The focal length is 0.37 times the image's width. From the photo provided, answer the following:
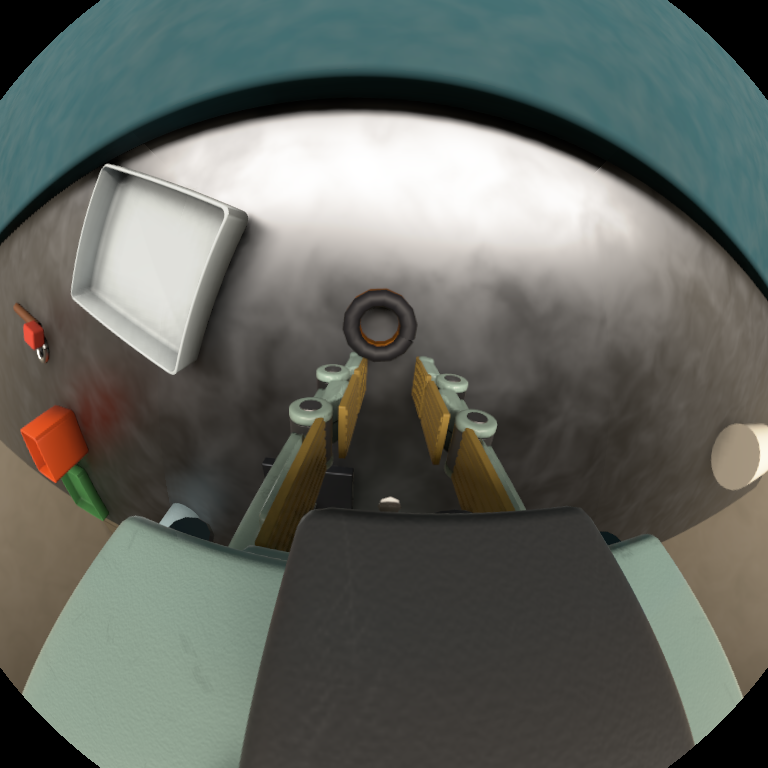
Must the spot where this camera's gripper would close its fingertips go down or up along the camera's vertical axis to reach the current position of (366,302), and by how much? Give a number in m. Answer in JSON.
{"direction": "up", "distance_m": 0.054}

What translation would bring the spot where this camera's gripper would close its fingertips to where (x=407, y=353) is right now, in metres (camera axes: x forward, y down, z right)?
(0.016, -0.025, 0.013)

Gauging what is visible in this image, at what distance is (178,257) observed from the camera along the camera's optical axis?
183 millimetres

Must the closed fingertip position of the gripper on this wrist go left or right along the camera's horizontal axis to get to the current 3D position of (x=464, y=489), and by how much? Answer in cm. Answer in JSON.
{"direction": "right", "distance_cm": 3.1}

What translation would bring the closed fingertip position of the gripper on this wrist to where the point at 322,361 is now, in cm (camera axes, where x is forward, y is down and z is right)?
(1.9, -1.9, -5.4)

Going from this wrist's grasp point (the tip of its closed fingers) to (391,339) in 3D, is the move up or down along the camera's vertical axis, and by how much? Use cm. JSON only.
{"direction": "up", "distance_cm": 3.3}

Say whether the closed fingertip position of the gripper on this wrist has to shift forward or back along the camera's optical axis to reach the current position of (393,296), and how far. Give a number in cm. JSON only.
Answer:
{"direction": "back", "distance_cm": 2.3}

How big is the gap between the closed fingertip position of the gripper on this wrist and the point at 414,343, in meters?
0.039

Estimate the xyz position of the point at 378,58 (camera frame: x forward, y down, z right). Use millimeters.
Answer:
(97, -207, -3)

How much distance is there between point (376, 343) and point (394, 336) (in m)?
0.014

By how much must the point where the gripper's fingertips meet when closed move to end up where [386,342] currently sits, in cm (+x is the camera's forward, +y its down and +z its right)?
(0.3, -3.1, -0.3)

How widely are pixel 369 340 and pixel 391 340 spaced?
0.016 m

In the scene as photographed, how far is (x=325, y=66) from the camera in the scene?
100 millimetres

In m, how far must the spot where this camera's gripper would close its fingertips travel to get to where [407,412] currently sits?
0.045

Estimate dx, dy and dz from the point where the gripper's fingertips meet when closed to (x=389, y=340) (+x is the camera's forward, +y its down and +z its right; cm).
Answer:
(0.3, -3.3, -0.1)

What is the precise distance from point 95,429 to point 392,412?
43.0 cm

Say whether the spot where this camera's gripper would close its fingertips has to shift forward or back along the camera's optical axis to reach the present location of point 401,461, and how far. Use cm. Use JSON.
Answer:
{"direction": "forward", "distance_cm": 5.7}

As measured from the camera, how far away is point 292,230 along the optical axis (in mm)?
184

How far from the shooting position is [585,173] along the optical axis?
0.503ft

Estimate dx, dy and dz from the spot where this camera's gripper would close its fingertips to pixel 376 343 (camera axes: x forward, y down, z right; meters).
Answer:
(0.004, -0.031, -0.010)
